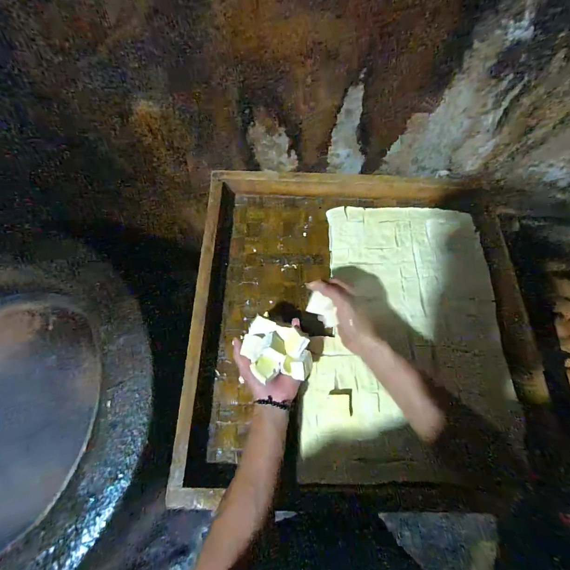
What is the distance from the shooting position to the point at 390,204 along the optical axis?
2.249 ft

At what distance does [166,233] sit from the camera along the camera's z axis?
50.3cm

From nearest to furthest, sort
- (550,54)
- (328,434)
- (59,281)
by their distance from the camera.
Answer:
(59,281) → (328,434) → (550,54)

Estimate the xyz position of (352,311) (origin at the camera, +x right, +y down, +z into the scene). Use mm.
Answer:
(98, 39, 439)

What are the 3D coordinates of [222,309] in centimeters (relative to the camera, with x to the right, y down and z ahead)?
(-12.0, 4.7, 57.7)

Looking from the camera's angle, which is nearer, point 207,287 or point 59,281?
point 59,281

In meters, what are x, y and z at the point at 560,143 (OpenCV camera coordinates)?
(0.784, -0.402, 0.863)

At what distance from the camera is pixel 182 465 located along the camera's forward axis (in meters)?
0.45

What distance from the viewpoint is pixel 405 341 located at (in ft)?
1.82

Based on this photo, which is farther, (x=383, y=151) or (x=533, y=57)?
(x=383, y=151)

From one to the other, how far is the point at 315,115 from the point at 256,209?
38.4 centimetres

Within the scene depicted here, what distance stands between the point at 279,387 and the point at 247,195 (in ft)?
1.35

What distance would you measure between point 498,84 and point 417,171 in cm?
27.4

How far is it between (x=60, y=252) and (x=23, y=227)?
48 mm

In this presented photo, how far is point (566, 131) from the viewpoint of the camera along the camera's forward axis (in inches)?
32.97

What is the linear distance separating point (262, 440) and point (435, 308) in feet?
1.32

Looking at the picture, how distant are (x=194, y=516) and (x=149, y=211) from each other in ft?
1.46

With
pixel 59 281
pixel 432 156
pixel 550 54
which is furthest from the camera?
pixel 432 156

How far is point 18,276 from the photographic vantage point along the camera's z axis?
0.28m

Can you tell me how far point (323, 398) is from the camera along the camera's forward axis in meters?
0.52

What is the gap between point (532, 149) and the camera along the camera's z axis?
0.90m

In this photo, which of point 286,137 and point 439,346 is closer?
point 439,346

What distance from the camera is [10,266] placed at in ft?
0.88
